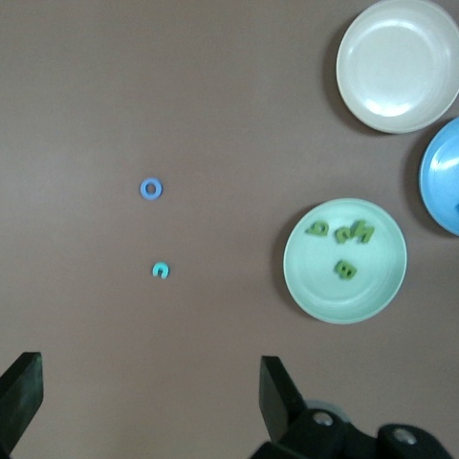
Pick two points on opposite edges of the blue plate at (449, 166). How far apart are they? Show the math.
Real size: about 16.6 cm
Edge pixels: (448, 123), (448, 229)
Size in pixels = 229 - 123 = 106 px
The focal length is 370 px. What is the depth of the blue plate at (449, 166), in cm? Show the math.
Distance = focal length * real size / size in pixels = 370 * 16.6 / 106 = 57.9 cm
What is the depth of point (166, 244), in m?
0.60
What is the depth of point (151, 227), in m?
0.60
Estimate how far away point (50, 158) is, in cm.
58.5
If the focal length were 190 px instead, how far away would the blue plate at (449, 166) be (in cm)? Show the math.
Distance = focal length * real size / size in pixels = 190 * 16.6 / 106 = 29.8 cm
